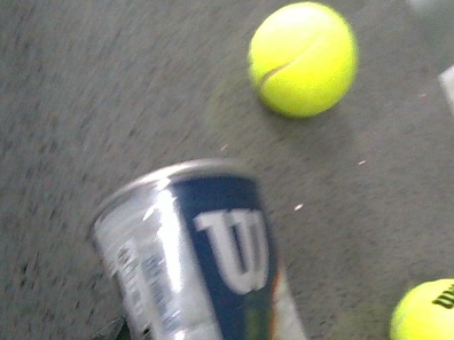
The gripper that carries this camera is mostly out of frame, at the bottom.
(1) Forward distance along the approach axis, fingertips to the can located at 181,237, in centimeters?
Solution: Approximately 5.1 cm.
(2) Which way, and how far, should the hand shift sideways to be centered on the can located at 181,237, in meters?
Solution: Best guess: 0.039 m left.
